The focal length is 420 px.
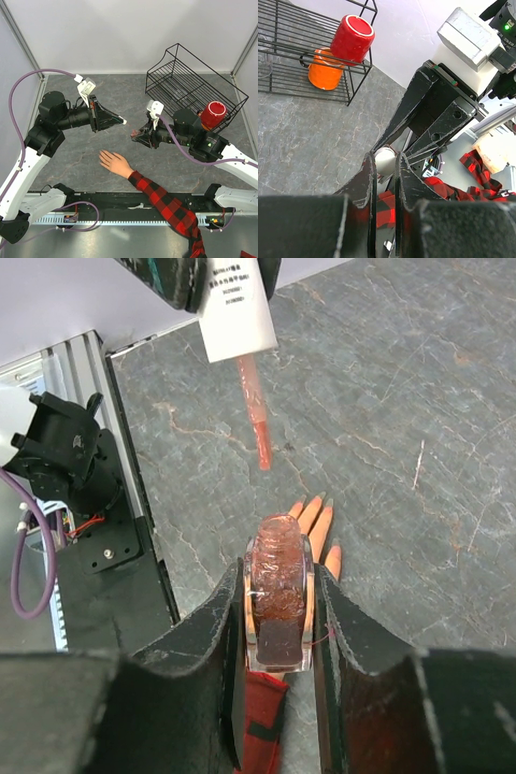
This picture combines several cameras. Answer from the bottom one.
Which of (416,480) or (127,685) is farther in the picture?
(416,480)

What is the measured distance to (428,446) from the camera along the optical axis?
1.573 ft

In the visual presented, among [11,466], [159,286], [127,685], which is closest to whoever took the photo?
[127,685]

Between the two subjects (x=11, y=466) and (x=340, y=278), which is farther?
(x=340, y=278)

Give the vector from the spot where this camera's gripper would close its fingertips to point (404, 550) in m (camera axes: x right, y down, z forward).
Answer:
(0.146, 0.015, 0.285)

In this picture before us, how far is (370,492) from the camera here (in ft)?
1.54

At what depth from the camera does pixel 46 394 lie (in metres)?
0.41

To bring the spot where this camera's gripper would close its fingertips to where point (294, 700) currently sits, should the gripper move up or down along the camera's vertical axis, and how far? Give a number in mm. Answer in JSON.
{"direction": "down", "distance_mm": 154}

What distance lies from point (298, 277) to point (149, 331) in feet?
0.85

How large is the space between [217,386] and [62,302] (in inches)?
10.83

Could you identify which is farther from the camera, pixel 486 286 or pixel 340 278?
pixel 340 278

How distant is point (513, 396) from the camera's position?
1.589 ft

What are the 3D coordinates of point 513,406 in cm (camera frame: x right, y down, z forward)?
(30.6, -13.2, 47.9)

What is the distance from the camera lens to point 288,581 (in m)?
0.12

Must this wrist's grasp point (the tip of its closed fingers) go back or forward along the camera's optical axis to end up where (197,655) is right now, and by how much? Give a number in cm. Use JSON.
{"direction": "back", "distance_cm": 7.1}

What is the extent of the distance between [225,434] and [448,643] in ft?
1.17

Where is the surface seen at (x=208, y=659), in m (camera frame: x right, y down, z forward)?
(-0.009, 0.025, 0.074)

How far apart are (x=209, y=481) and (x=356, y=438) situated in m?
0.19

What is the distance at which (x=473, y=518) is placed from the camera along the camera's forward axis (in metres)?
0.43

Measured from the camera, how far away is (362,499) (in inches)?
18.43

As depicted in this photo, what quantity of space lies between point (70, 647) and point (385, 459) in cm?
40.7

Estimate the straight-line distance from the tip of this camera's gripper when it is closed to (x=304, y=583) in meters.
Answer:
0.03

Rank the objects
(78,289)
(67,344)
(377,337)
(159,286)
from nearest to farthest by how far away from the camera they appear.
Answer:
(159,286), (377,337), (78,289), (67,344)

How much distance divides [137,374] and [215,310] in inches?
23.12

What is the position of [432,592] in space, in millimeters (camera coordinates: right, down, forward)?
(176, 76, 410)

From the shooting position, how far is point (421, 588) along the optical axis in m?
0.41

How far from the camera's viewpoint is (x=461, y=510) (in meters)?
0.44
